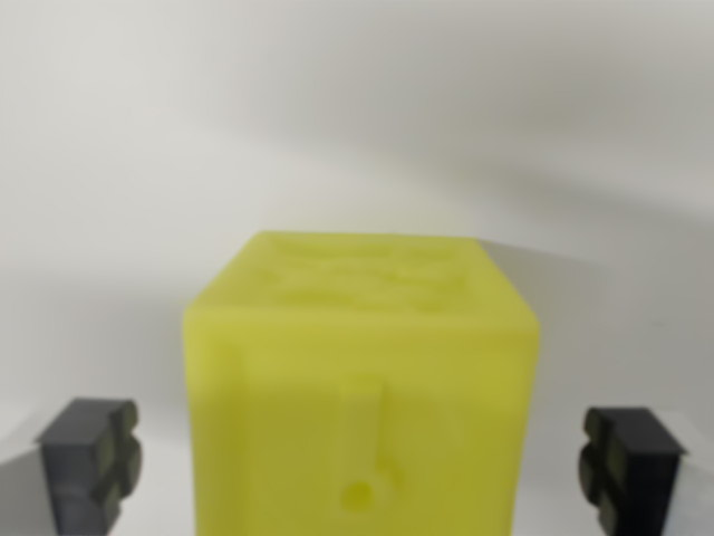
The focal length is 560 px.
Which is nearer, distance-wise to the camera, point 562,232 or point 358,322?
point 358,322

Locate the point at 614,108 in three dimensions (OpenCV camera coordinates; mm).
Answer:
(53, -34, 122)

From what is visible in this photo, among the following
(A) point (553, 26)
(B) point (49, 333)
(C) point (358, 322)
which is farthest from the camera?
(B) point (49, 333)

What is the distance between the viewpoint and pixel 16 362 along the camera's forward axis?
0.14 metres

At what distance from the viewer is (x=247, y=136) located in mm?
124

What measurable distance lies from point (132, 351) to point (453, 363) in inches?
3.54

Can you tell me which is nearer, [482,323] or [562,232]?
[482,323]

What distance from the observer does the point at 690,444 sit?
9.1cm

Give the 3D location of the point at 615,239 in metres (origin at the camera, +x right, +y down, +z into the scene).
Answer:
(0.057, -0.007, 0.130)

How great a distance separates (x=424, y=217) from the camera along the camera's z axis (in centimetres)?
12.9

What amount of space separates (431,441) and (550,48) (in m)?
0.08

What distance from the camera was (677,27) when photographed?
11.7 centimetres

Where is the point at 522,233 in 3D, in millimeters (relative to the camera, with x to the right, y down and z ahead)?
(36, -8, 130)

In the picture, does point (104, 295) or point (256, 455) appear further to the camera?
point (104, 295)

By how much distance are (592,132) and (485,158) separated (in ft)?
0.08

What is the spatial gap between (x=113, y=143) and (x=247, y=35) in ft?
0.12

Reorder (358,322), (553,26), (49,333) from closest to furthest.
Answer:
(358,322)
(553,26)
(49,333)

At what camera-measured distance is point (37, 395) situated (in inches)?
5.66

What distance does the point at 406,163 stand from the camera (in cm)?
12.6

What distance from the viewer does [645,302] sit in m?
0.13

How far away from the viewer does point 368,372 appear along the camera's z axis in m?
0.09

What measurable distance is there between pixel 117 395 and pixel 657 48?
0.485ft
